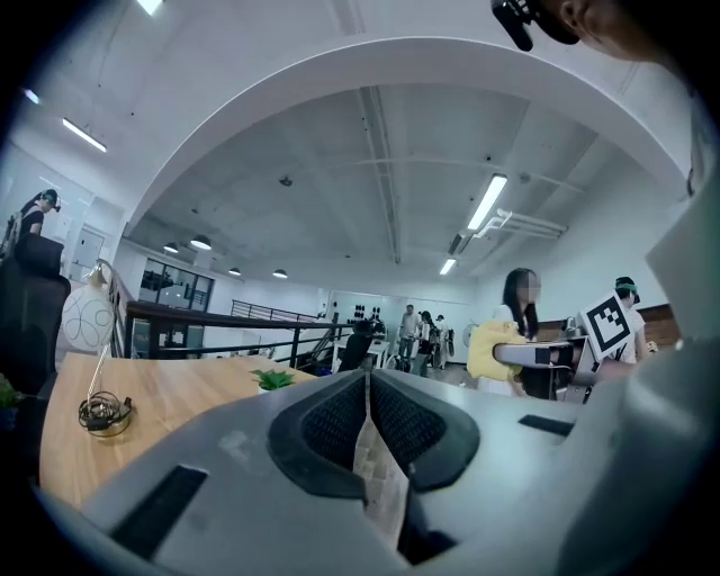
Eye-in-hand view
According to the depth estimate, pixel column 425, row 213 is 3.23 meters from the camera.
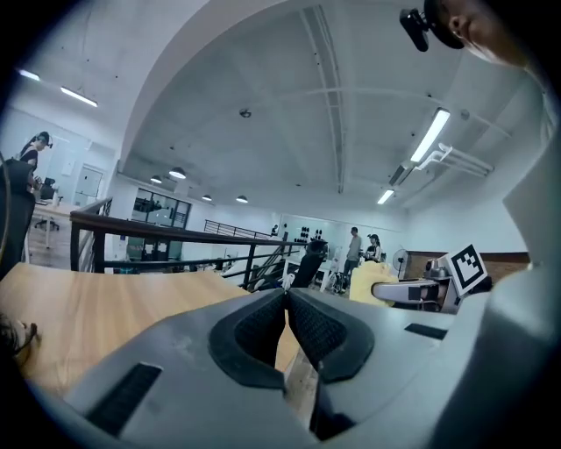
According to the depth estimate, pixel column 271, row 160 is 3.99 meters from the camera.
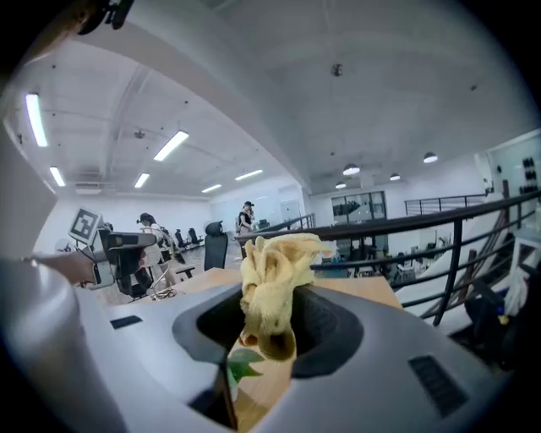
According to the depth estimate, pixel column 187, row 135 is 1.76 meters from the camera.
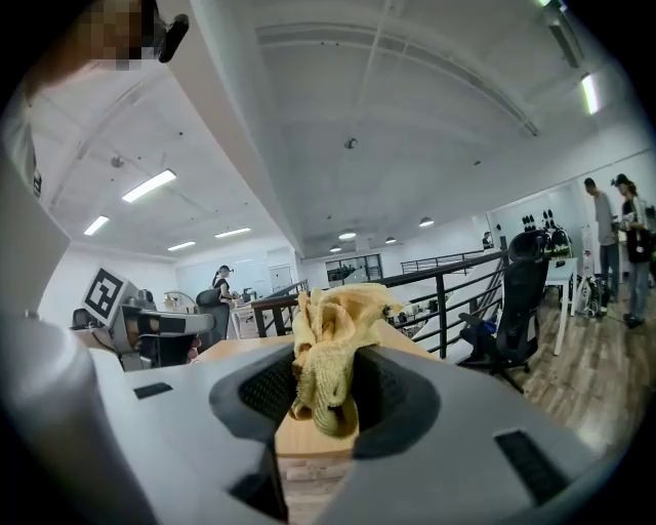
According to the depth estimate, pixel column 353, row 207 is 4.98 meters from the camera.
